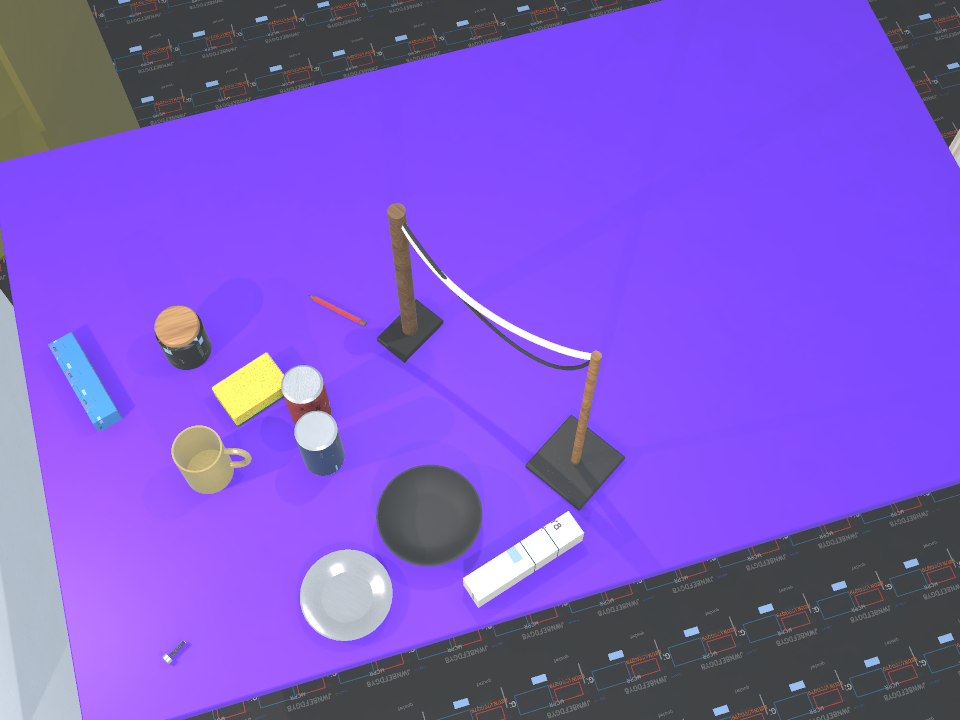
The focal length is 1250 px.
[INFO] the pencil at (339,310) z distance from camera (feet): 7.0
[INFO] the sponge at (250,389) z distance from camera (feet): 6.7
[INFO] the mug at (202,454) z distance from camera (feet): 6.6
[INFO] the box at (523,559) z distance from camera (feet): 6.2
